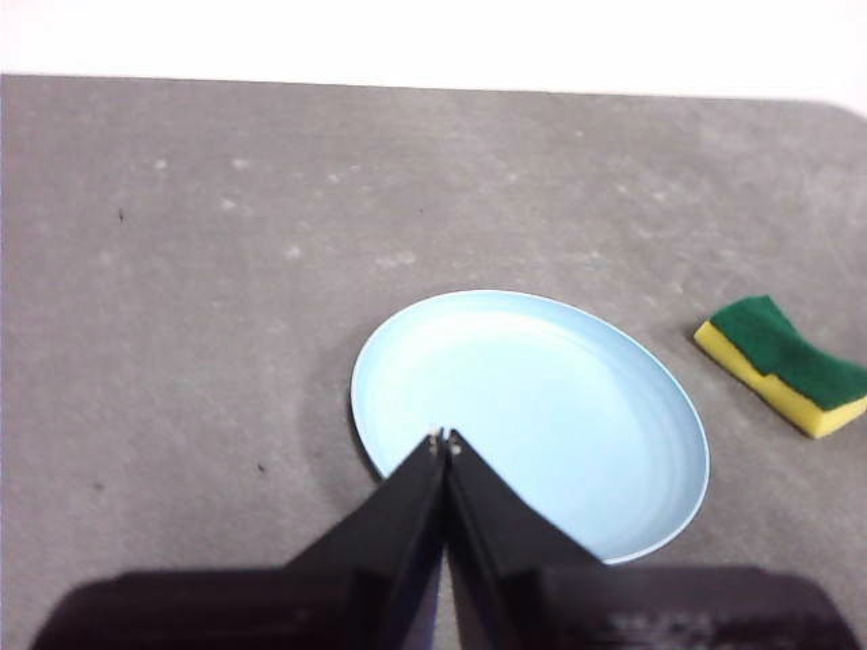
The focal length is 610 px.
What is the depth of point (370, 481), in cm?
31.8
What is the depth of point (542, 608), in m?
0.053
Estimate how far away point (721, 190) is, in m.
0.685
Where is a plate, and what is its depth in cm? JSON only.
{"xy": [566, 406], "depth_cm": 37.5}
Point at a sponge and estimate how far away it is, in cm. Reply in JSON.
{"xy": [817, 389], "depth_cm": 39.2}
